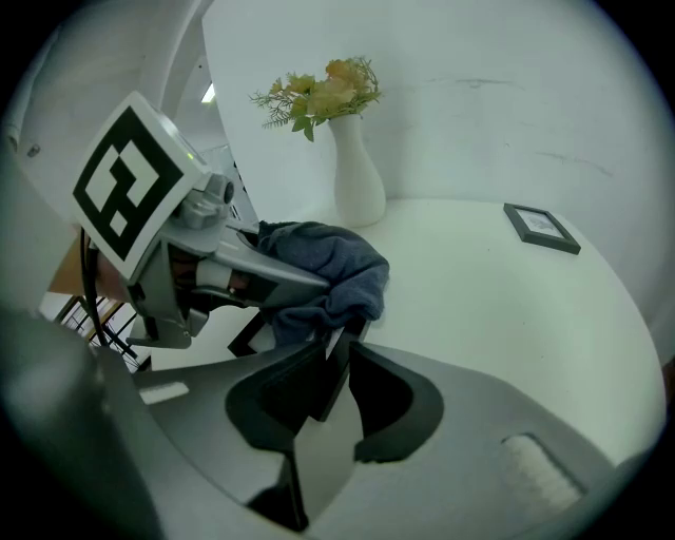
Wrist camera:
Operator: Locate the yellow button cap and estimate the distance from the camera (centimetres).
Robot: Can't see any yellow button cap
Operator: please estimate depth for the spot at (390, 146)
Round it.
Robot: Approx. 34 centimeters
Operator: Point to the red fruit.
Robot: Not in view
Operator: Which is nearer to the camera, would you say: the cloth or the spot at (304, 288)?
Robot: The spot at (304, 288)
Operator: Length of the straight line joining the spot at (254, 292) and the spot at (401, 228)? Round it.
Robot: Approx. 25 centimeters
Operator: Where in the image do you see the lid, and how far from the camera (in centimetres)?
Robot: Lid not found
